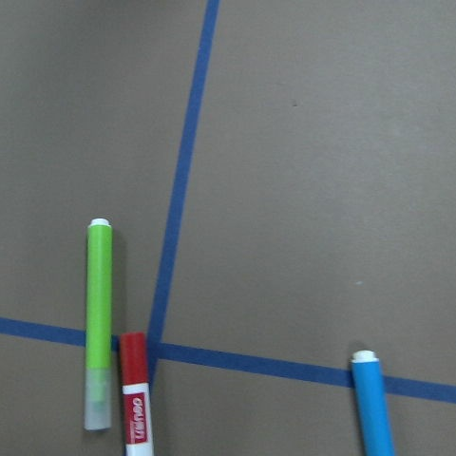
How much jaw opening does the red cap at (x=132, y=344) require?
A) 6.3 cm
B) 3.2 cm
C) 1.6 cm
C)
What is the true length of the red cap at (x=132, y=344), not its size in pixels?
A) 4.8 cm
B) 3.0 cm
B)
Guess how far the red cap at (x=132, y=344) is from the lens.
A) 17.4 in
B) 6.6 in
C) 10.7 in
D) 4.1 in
C)
